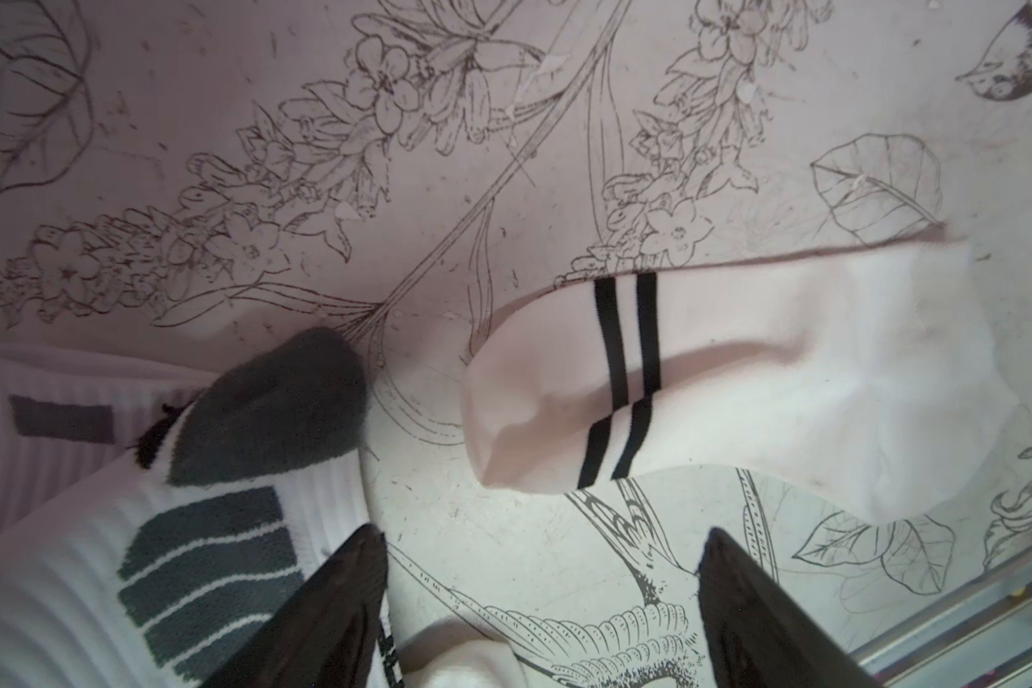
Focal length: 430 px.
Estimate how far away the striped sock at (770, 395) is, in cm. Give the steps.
Actual size: about 18.9 cm
Endpoints: (464, 430), (996, 370)
Size in the image = sqrt((996 - 464)^2 + (430 - 370)^2) = 535 px
Depth = focal length * actual size / size in the image = 430 * 18.9 / 535 = 15.2 cm
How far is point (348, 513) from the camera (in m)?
0.134
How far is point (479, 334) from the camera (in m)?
0.139
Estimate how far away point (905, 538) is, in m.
0.166
